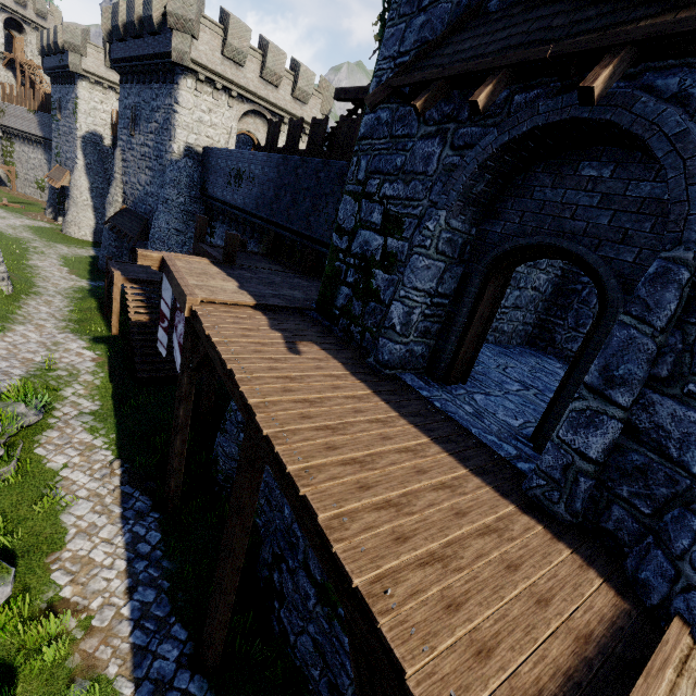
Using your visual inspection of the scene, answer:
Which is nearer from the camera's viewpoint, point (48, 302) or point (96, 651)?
point (96, 651)

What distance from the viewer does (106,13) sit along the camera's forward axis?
74.6 feet

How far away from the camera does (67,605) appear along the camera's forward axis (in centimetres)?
680

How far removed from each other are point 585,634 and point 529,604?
430 mm

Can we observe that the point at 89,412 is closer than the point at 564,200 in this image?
No

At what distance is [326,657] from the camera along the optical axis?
6270 millimetres

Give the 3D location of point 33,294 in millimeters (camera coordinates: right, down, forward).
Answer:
(-17797, -3043, 19672)

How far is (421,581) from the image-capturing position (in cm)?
277

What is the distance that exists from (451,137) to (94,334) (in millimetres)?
18354

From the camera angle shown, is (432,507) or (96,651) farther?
(96,651)

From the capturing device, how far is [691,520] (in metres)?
3.17

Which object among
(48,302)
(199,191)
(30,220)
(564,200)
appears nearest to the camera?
(564,200)

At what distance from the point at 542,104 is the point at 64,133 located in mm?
46004

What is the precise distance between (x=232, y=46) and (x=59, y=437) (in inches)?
844

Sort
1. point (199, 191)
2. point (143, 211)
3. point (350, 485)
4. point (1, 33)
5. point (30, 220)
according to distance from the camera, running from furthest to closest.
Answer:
point (1, 33) > point (30, 220) > point (143, 211) > point (199, 191) > point (350, 485)

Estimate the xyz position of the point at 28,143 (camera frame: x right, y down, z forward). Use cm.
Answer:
(-3967, -2548, 4325)

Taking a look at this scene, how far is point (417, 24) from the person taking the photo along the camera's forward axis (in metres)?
6.20

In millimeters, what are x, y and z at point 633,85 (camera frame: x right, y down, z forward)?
(3007, -2767, 3666)

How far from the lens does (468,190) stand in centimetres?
540

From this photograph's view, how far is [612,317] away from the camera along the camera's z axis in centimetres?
439

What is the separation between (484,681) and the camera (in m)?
2.23

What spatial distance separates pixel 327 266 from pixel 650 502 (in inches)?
276

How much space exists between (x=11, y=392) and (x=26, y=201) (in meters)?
46.7
